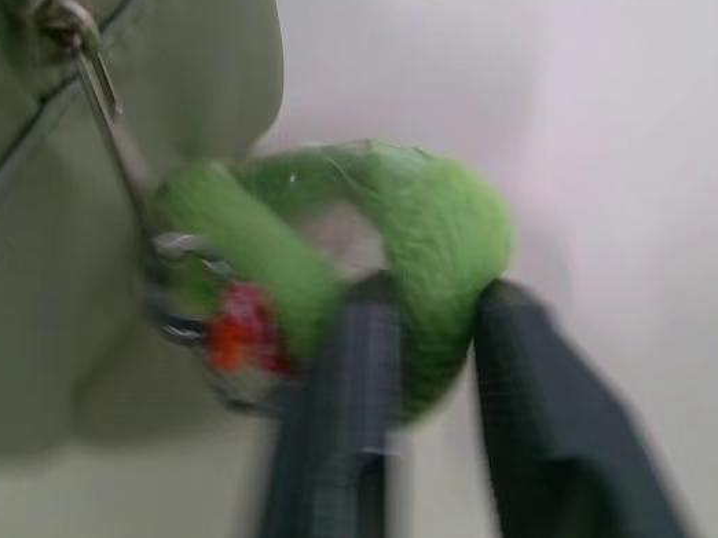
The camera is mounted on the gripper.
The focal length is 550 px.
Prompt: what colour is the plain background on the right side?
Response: white or very pale grey

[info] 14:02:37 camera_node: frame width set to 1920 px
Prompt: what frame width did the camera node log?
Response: 1920 px

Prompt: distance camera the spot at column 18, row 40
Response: I'd estimate 7.4 cm.

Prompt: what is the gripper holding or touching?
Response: a fuzzy green ring-shaped thing

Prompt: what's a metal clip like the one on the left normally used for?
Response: attaching or hanging things

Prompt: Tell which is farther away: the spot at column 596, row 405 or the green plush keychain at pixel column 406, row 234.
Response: That would be the green plush keychain at pixel column 406, row 234.

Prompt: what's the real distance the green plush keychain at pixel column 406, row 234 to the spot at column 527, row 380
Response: Roughly 3.3 cm in a straight line.

